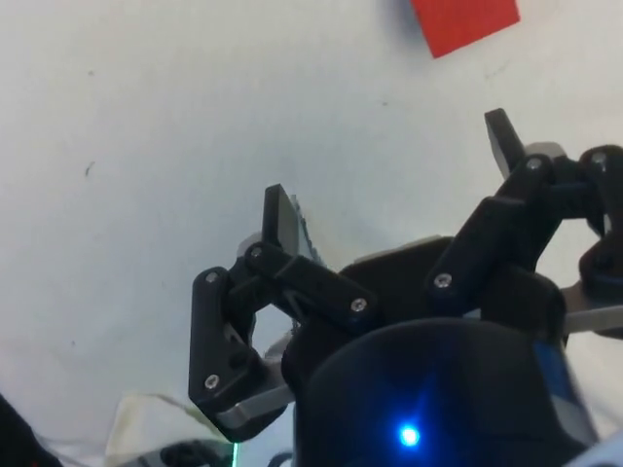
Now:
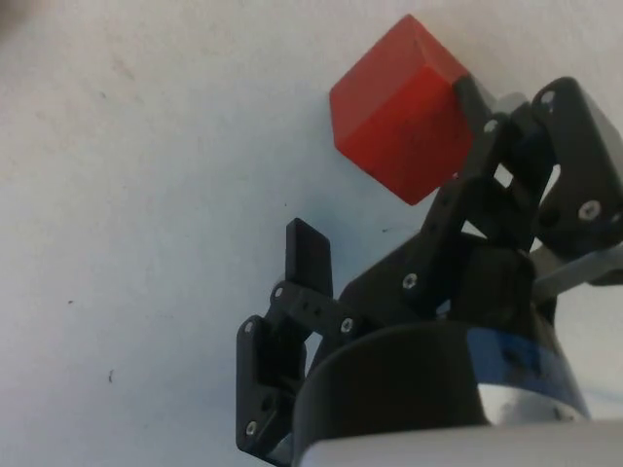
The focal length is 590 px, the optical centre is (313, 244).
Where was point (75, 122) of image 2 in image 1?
out of view
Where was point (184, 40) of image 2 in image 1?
out of view
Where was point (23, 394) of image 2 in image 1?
out of view
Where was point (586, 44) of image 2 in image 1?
out of view
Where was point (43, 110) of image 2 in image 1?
out of view
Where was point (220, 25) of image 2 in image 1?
out of view
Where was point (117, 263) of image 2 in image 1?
[151, 49]
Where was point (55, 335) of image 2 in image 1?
[60, 105]
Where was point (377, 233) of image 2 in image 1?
[377, 103]
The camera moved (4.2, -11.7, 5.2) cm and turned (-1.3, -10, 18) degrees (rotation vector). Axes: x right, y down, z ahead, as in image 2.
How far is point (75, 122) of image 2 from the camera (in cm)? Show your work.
Same point in image 1: out of view, so can't triangulate
Depth by eye ≈ 28.3 cm
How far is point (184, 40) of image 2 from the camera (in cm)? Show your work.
Same point in image 1: out of view, so can't triangulate
Depth by eye ≈ 25.9 cm
